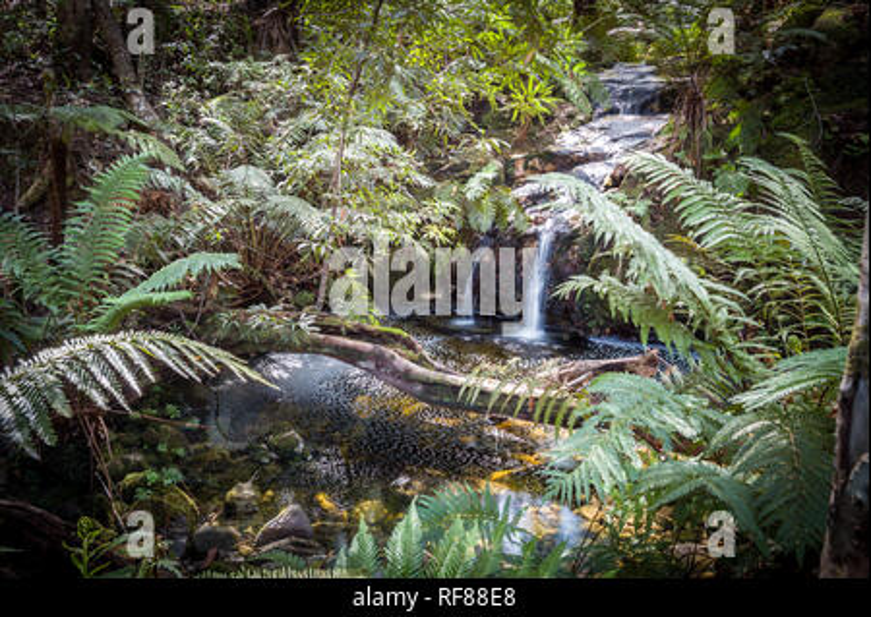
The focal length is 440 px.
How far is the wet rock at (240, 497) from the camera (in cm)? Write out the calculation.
Opposite edges: (242, 482), (242, 516)
True size ~ 17.3 cm
Size in pixels = 516 - 482 = 34 px
Distance = focal length * true size / size in pixels = 440 * 17.3 / 34 = 223.9 cm
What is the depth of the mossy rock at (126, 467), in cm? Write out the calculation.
Opposite edges: (109, 468), (148, 462)
True size ~ 19.8 cm
Size in pixels = sqrt((148 - 109)**2 + (468 - 462)**2) = 39 px
Distance = focal length * true size / size in pixels = 440 * 19.8 / 39 = 223.4 cm
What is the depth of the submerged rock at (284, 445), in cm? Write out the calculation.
Opposite edges: (268, 444), (305, 444)
True size ~ 22.7 cm
Size in pixels = 305 - 268 = 37 px
Distance = focal length * true size / size in pixels = 440 * 22.7 / 37 = 269.9 cm
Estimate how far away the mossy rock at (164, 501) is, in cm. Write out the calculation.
Opposite edges: (122, 495), (193, 495)
True size ~ 33.3 cm
Size in pixels = 193 - 122 = 71 px
Distance = focal length * true size / size in pixels = 440 * 33.3 / 71 = 206.4 cm
